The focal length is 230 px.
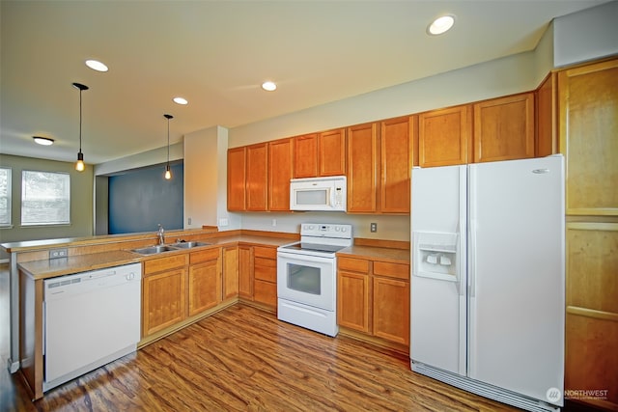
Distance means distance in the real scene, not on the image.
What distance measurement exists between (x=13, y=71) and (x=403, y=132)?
158 inches

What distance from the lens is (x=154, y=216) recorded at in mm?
6375

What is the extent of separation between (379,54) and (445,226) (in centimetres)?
166

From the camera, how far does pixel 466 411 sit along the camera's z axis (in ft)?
5.45

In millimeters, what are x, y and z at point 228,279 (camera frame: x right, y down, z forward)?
(-1153, 1049, 3322)

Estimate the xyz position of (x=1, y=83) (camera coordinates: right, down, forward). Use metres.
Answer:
(-3.32, -1.32, 2.51)

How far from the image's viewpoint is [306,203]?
123 inches

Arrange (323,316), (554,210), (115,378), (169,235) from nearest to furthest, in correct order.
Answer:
(554,210) < (115,378) < (323,316) < (169,235)

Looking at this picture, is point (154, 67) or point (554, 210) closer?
point (554, 210)

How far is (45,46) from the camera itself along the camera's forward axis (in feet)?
6.44

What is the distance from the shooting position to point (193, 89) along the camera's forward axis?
273 cm

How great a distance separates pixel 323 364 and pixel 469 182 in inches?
80.1

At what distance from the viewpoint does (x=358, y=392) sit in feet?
6.00

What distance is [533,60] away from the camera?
2080 millimetres

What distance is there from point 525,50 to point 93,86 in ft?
14.5

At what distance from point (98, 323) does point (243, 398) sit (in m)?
1.44

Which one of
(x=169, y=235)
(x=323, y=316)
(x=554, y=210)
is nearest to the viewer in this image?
(x=554, y=210)

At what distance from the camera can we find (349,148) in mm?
2885

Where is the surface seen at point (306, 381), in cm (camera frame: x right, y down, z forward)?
(-2, 147, 194)

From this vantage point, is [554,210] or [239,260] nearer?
[554,210]

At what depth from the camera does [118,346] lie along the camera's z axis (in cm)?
217

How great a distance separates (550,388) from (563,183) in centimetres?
139
